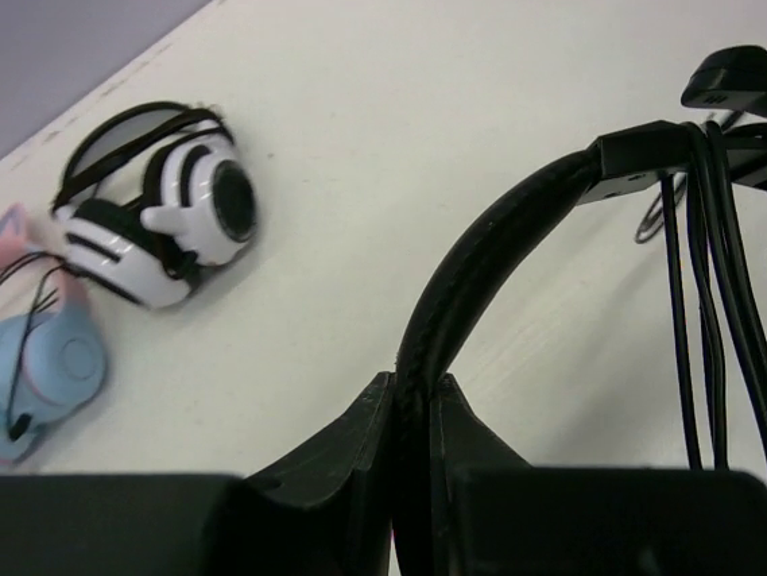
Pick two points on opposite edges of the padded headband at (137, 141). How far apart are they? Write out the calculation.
Actual span ≈ 14.5 cm
Opposite edges: (63, 171), (214, 112)
Span in the image = √((214 − 63)² + (171 − 112)²) = 162 px
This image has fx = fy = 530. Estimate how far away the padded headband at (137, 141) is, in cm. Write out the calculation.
Depth = focal length × actual span ÷ span in the image = 530 × 14.5 ÷ 162 = 47.4 cm
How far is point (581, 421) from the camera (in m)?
0.393
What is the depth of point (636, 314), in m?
0.412
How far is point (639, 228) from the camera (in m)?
0.432
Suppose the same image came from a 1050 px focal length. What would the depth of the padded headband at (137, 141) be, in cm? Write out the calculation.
Depth = focal length × actual span ÷ span in the image = 1050 × 14.5 ÷ 162 = 94.0 cm
